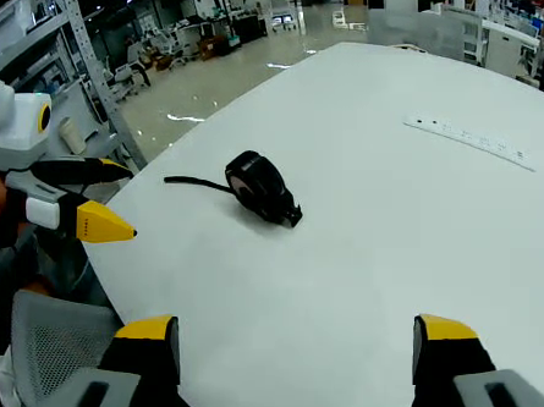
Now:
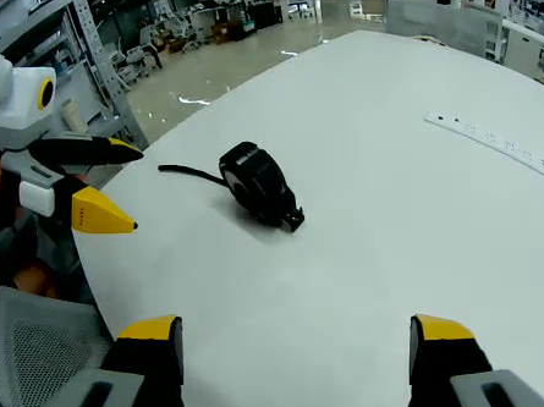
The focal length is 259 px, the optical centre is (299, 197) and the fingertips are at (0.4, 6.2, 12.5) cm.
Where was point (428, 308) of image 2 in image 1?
[427, 305]
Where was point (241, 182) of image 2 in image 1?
[246, 185]
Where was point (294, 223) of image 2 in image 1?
[294, 219]
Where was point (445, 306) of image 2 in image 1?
[442, 302]
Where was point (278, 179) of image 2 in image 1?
[278, 181]
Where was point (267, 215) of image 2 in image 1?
[269, 213]
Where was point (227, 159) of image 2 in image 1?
[233, 166]
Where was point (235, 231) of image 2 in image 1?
[240, 231]
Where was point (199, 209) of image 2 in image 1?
[206, 214]
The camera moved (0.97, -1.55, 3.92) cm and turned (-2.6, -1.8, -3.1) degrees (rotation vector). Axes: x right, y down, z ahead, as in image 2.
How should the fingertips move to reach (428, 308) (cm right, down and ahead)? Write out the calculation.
In image 1: (427, 305)
Lens distortion: too large to triangulate
Depth by eye ≈ 22.0 cm
Right of the camera ≈ 12.9 cm
Down from the camera ≈ 11.2 cm
Offset = (right, down, depth) − fingertips = (12.9, 11.2, 22.0) − (0.4, 6.2, 12.5) = (12.5, 5.0, 9.5) cm
Would the fingertips close on that exact spot? no
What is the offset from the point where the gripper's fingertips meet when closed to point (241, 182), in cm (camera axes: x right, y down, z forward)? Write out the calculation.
In image 1: (246, 185)
Lens distortion: too large to triangulate
Depth by eye ≈ 27.9 cm
Right of the camera ≈ -6.4 cm
Down from the camera ≈ -1.6 cm
Offset = (right, down, depth) − fingertips = (-6.4, -1.6, 27.9) − (0.4, 6.2, 12.5) = (-6.8, -7.8, 15.4) cm
Would the fingertips close on that exact spot? no
